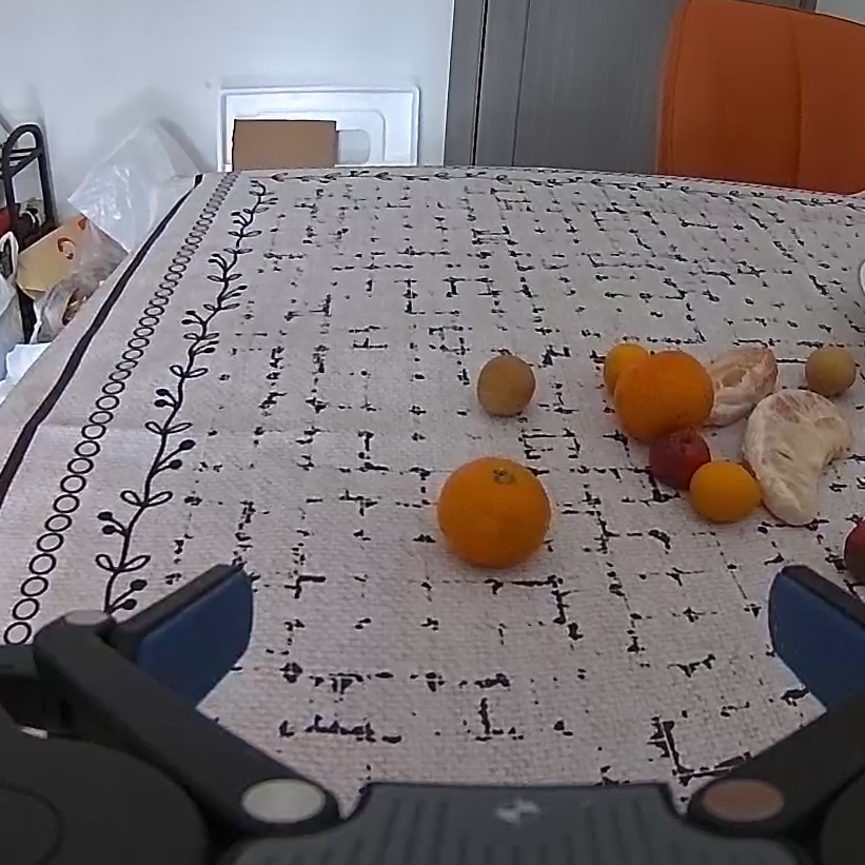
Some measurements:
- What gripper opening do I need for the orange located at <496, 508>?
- 38 millimeters
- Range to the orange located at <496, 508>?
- 256 millimeters
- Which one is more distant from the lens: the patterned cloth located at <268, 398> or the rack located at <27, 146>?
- the rack
